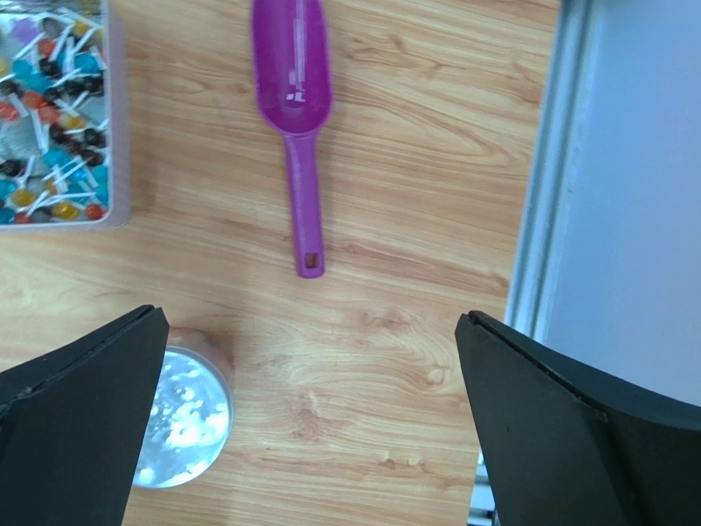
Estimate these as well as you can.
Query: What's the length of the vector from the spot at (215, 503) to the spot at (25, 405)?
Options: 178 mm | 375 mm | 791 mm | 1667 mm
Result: 375 mm
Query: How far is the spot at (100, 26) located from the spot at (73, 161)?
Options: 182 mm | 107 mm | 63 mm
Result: 107 mm
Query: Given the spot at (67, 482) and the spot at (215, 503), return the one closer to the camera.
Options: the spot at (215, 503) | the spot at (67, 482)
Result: the spot at (67, 482)
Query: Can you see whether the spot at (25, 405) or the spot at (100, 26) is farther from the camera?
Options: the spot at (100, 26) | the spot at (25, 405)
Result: the spot at (100, 26)
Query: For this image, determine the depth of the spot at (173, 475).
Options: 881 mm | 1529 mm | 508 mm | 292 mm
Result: 292 mm
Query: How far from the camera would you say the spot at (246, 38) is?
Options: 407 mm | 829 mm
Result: 407 mm
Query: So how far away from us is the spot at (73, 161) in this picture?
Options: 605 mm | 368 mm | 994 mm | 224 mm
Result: 368 mm
